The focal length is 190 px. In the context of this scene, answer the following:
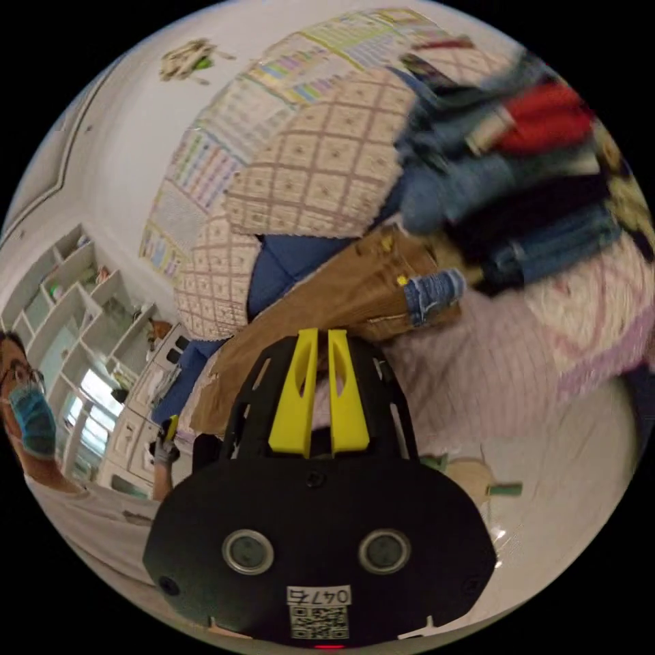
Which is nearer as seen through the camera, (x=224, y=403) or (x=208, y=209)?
(x=224, y=403)

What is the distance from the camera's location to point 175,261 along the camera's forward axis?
132.7cm

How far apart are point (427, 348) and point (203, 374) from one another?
1.424 meters

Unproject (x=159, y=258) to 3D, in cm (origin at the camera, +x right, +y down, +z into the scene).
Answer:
(-154.5, -67.3, 130.7)

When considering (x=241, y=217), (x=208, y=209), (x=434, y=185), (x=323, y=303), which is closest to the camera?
(x=434, y=185)

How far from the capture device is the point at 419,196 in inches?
8.16

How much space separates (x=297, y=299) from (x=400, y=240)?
0.409 metres

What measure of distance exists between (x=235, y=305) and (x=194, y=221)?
0.843 meters

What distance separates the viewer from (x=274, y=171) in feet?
1.933

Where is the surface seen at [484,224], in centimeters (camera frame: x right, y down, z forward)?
(18.2, -12.2, 15.5)

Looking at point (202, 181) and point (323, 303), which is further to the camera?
point (202, 181)

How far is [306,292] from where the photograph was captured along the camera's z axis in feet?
2.233

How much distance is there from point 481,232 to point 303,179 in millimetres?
662

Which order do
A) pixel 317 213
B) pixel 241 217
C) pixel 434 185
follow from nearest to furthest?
1. pixel 434 185
2. pixel 317 213
3. pixel 241 217

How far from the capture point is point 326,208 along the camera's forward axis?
23.58 inches

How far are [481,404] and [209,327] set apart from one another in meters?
1.328

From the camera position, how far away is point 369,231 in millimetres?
634

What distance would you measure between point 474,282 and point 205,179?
1.524 metres

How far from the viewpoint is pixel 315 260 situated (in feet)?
2.467

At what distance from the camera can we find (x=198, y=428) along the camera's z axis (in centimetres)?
68.5

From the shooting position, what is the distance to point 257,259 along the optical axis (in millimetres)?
840

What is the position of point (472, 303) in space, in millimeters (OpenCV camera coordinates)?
(218, -42, 236)

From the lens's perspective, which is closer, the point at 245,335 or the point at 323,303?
the point at 323,303
